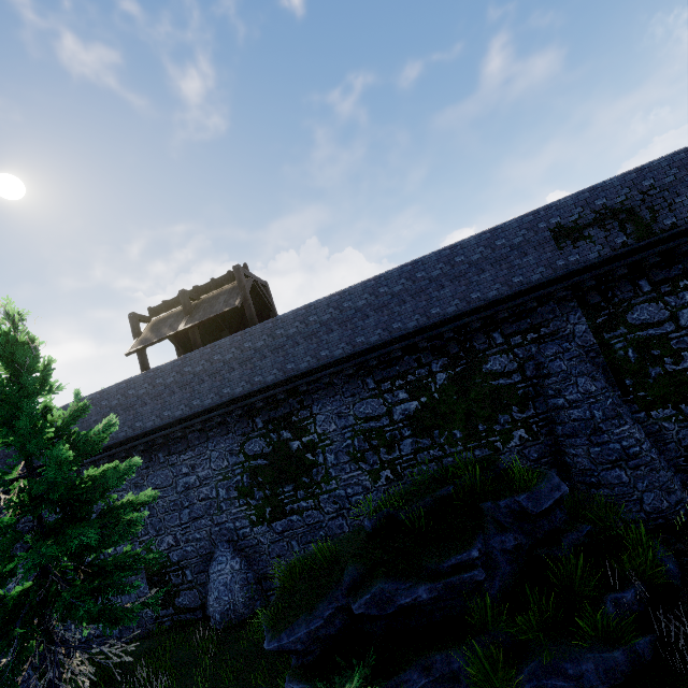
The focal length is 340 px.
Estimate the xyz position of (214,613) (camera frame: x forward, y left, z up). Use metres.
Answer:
(12.76, 4.80, -9.99)

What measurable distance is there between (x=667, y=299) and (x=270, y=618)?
15.4 metres

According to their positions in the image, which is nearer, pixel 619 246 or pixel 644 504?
pixel 644 504

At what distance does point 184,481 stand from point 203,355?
5.55 metres

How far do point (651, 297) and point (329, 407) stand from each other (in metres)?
11.9

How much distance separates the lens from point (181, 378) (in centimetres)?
1492

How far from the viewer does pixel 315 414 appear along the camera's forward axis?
13891 millimetres

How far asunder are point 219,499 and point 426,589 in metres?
10.3

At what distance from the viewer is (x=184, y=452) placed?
49.5ft

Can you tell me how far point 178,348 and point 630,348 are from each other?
20421 mm

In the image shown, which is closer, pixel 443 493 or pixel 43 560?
pixel 43 560

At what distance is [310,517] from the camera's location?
13523 mm

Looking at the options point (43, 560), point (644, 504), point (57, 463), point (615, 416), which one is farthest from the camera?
point (615, 416)

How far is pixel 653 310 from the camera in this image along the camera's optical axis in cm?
1155

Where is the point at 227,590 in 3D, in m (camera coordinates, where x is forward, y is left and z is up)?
(12.95, 4.39, -9.28)

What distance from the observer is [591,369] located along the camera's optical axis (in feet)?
36.9

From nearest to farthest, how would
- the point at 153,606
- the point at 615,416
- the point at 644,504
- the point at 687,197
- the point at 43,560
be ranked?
1. the point at 43,560
2. the point at 153,606
3. the point at 644,504
4. the point at 615,416
5. the point at 687,197

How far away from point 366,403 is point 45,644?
10168mm

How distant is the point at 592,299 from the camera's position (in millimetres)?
11844

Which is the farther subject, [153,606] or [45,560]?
[153,606]

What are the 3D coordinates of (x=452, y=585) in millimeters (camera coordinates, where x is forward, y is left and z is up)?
(6867, -2157, -4818)

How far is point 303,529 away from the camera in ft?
44.4

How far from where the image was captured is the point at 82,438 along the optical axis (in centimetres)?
791
